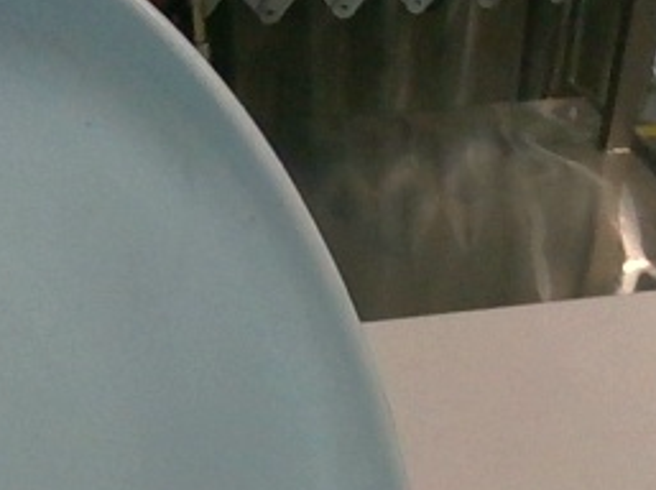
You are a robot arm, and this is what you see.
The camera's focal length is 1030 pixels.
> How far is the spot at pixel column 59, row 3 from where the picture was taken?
10.9 cm
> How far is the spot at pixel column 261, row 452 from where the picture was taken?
10.3 cm
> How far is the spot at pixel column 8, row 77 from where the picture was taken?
12.7 cm
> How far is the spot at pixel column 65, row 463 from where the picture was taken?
11.9 cm
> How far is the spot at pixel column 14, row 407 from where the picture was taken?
12.3 cm
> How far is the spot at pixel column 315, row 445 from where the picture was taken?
9.8 cm
